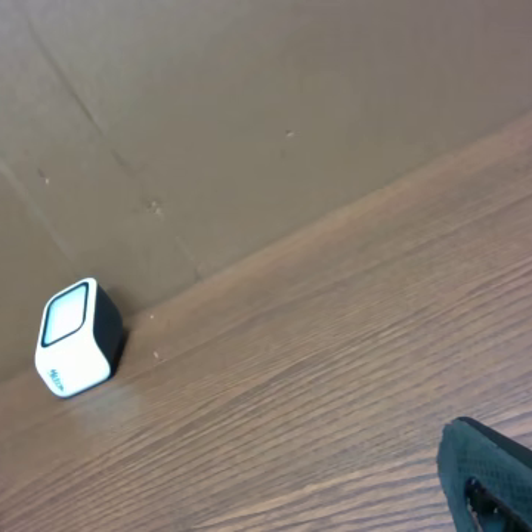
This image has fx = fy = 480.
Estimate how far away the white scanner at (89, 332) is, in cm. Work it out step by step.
Real span ≈ 11.8 cm
Endpoints: (35, 359), (121, 317)
Apparent span = √((121 - 35)² + (359 - 317)²) = 96 px
Depth = focal length · real span / apparent span = 480 · 11.8 / 96 = 59.0 cm
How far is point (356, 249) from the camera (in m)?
0.506
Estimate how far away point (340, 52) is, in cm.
52.7
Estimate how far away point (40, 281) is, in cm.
69.6
